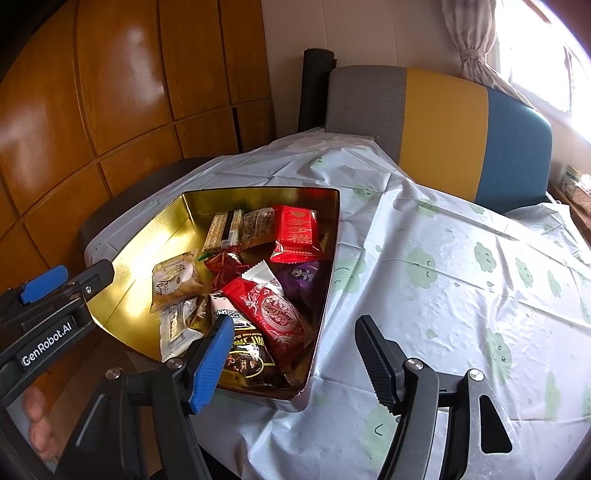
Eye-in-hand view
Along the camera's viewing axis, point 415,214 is 13 inches out.
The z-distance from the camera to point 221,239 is 12 inches.
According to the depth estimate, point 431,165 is 30 inches from the camera.
